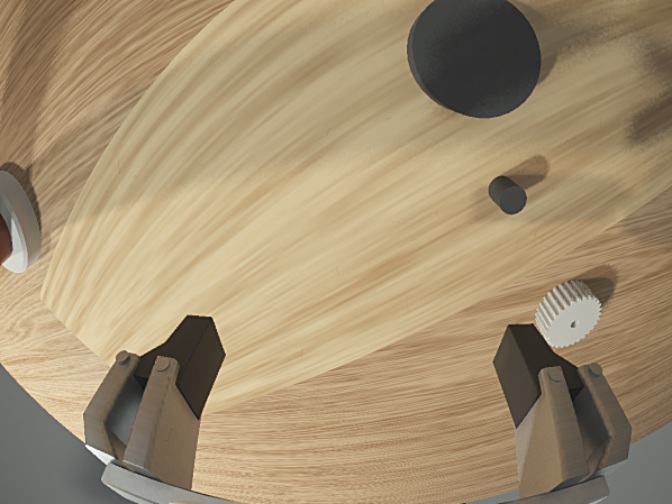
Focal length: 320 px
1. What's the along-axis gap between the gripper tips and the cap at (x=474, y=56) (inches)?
2.6 inches.
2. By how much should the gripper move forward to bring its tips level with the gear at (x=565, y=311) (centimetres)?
6.8 centimetres.
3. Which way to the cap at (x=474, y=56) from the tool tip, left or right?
Right.
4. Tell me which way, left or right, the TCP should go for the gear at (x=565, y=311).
Right.
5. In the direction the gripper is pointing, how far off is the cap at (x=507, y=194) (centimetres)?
6.6 centimetres.
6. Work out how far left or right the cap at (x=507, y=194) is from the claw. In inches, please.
Right 2.7 inches.
